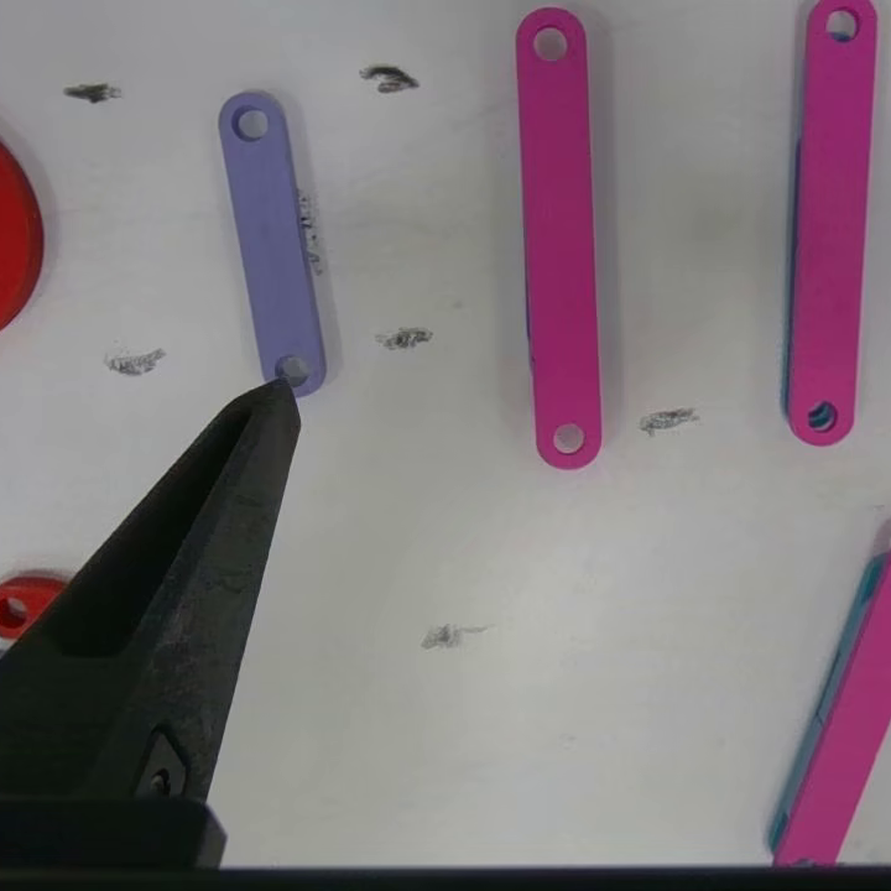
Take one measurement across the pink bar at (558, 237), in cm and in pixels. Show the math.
True size ≈ 2.0 cm
Opposite edges: (524, 239), (592, 236)
Size in the image = √((592 − 524)² + (239 − 236)²) = 68 px
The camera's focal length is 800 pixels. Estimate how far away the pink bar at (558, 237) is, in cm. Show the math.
Depth = focal length × true size ÷ size in the image = 800 × 2.0 ÷ 68 = 23.5 cm
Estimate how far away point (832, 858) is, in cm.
27.0
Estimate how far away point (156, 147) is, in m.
0.23
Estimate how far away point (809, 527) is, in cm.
26.3
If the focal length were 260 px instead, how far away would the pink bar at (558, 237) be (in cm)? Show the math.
Depth = focal length × true size ÷ size in the image = 260 × 2.0 ÷ 68 = 7.6 cm
